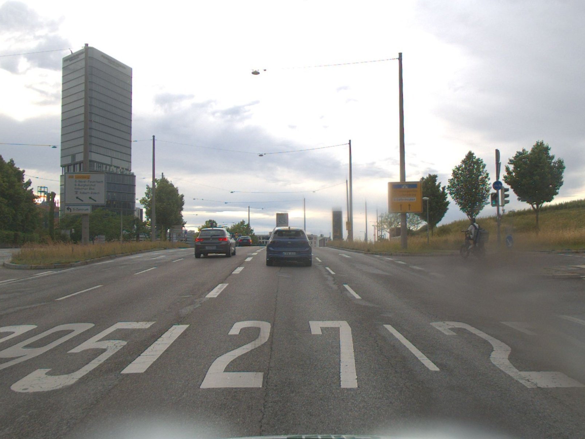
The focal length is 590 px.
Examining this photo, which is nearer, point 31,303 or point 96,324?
point 96,324

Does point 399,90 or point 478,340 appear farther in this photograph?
point 399,90

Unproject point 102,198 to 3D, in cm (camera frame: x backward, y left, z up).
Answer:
(-3491, 1113, 116)

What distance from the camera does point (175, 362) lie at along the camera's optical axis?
6.64 meters

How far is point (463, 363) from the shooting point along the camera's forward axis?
651 centimetres

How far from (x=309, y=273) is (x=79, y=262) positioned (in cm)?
1087

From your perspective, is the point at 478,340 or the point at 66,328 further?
the point at 66,328

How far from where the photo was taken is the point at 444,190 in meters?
62.2

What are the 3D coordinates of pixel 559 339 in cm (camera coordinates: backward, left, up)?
(-802, -365, -156)

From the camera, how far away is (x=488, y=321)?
31.1 ft

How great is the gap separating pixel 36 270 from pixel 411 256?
1657 centimetres

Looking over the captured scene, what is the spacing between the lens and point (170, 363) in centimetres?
659

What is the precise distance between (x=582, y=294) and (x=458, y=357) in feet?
24.9

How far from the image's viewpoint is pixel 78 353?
736 cm

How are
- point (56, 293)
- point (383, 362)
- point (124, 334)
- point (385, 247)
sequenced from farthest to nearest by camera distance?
point (385, 247) → point (56, 293) → point (124, 334) → point (383, 362)

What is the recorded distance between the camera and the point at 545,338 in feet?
26.2

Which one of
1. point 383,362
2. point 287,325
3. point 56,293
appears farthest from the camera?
point 56,293

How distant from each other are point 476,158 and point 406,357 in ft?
150

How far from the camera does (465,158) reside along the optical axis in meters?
49.5

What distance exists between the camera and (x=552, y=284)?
1478 centimetres

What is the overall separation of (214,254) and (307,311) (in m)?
18.4

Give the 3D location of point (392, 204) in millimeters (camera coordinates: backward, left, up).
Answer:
(-35417, -6013, 874)

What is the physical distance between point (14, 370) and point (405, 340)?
473cm
